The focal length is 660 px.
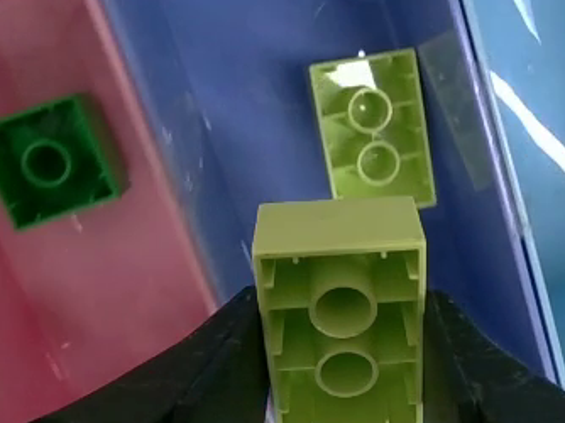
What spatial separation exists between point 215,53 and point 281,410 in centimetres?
12.0

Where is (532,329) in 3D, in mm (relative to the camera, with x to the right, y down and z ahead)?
(66, 31, 167)

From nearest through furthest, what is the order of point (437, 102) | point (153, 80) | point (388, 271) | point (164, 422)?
1. point (164, 422)
2. point (388, 271)
3. point (153, 80)
4. point (437, 102)

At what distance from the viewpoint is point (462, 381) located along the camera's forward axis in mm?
87

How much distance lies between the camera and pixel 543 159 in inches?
8.67

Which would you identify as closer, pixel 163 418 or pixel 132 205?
pixel 163 418

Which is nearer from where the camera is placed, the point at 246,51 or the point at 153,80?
the point at 153,80

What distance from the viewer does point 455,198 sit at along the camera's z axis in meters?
0.20

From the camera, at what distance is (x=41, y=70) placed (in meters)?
0.21

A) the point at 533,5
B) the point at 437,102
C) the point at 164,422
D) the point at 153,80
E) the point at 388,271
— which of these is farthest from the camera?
the point at 533,5

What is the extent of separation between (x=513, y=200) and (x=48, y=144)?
13.2 centimetres

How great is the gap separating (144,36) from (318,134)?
7.0 cm

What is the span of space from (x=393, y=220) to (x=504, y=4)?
0.12m

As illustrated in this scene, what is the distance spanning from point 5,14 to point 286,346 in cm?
14.2

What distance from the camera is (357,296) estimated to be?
5.18 inches

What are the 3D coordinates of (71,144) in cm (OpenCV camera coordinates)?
(-6.2, -2.0, 20.9)

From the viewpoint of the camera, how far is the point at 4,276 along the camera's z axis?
0.22 meters

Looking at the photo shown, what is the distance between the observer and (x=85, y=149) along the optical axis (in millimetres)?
210

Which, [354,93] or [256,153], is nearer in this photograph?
[354,93]

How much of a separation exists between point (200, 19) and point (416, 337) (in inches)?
5.04

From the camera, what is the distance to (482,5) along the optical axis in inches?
8.27

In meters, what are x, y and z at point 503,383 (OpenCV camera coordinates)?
(0.030, 0.023, 0.086)

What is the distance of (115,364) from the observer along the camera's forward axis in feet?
0.77
